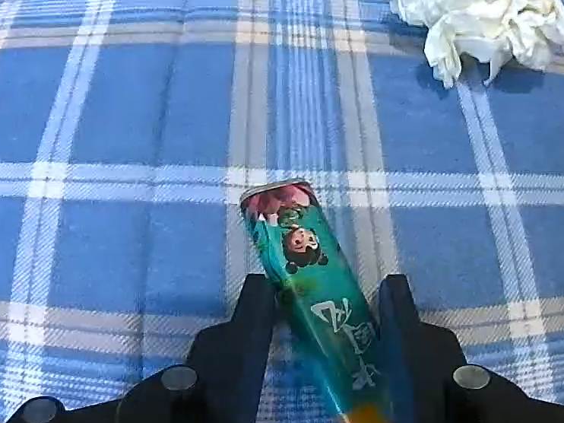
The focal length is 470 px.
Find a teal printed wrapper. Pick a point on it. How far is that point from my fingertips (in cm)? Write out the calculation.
Where the fingertips would meet: at (328, 290), depth ~ 13.1 cm
Teal printed wrapper: at (304, 263), depth ~ 12.7 cm
Ahead = object depth - fingertip depth = 12.7 - 13.1 = -0.4 cm
Right of the fingertips ~ -0.7 cm
Down from the fingertips ~ -0.9 cm
Distance = sqrt(ahead**2 + right**2 + down**2) = sqrt((-0.4)**2 + (-0.7)**2 + (-0.9)**2) = 1.2 cm
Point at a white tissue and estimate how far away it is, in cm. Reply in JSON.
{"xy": [486, 2], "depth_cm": 15.6}
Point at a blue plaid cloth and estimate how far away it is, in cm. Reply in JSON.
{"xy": [13, 139], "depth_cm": 13.9}
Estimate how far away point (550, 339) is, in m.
0.13
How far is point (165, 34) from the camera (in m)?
0.17
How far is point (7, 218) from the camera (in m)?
0.12
